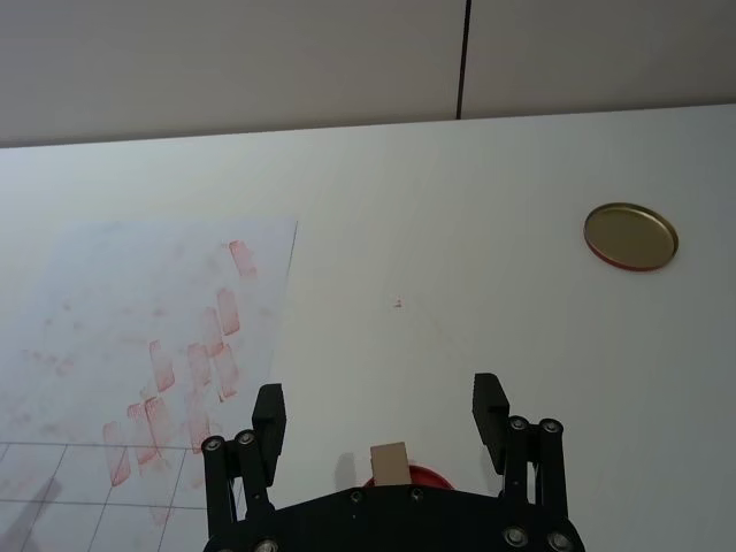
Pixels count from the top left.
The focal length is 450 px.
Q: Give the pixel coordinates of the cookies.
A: No cookies in this image
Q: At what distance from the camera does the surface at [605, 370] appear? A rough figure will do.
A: 11in
